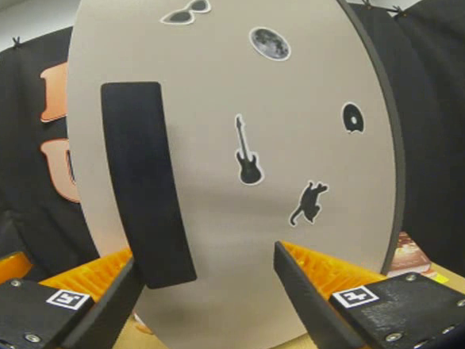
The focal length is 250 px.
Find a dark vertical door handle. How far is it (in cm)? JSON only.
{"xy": [140, 164], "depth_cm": 11.9}
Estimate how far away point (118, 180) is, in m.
0.12
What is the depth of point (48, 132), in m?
0.81
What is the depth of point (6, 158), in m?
0.75
